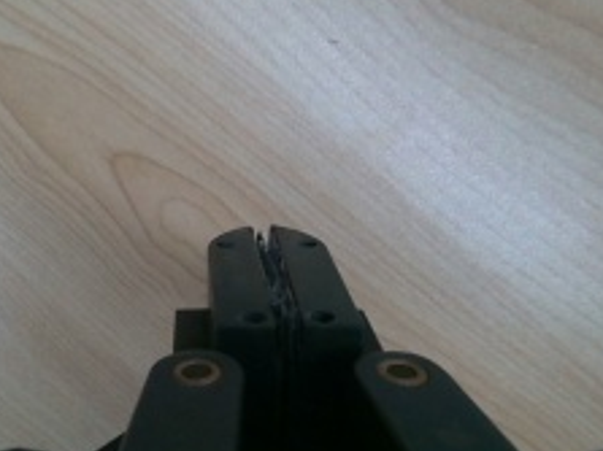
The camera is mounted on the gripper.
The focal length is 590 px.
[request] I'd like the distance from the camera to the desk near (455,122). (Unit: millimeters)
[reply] 175
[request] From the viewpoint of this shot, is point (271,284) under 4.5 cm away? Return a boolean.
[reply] false
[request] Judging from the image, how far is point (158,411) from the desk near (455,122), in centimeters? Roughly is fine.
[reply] 14
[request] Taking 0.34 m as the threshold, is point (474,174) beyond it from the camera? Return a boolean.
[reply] false
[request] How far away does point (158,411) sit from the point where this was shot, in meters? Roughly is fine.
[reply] 0.06
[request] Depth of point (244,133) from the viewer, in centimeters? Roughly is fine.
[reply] 17
